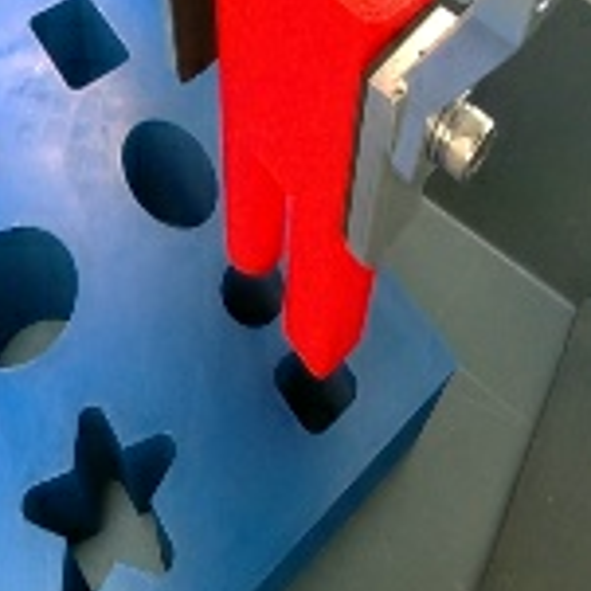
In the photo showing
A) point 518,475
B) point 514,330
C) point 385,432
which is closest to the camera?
point 385,432

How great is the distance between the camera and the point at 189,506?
0.597 ft

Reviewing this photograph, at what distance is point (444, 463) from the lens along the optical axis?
0.252 meters

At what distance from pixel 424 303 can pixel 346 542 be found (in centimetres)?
9.0

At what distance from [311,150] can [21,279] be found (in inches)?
5.96

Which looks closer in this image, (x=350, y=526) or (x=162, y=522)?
(x=162, y=522)

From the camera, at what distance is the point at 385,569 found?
0.232 m

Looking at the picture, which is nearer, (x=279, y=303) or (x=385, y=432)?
(x=385, y=432)

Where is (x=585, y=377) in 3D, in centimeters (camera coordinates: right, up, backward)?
(11.8, -2.5, -25.8)

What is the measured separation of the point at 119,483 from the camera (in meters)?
0.230

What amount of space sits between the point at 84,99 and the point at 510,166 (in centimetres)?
18.8

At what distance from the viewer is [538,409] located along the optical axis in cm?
26.7

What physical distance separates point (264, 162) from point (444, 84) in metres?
0.058

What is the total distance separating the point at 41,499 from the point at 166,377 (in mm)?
47

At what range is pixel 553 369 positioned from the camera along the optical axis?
27.6 centimetres

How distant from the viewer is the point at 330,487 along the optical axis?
0.190 meters

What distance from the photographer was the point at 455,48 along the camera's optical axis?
0.096 metres

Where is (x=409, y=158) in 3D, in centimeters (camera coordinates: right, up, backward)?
(2.0, 1.8, -10.9)

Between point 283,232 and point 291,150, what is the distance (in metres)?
0.051

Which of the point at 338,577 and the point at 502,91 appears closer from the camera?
the point at 338,577

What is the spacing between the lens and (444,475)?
250 millimetres

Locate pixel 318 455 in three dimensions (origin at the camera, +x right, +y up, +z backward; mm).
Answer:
(7, -37, -193)

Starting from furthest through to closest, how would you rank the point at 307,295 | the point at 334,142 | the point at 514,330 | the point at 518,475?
the point at 514,330
the point at 518,475
the point at 307,295
the point at 334,142
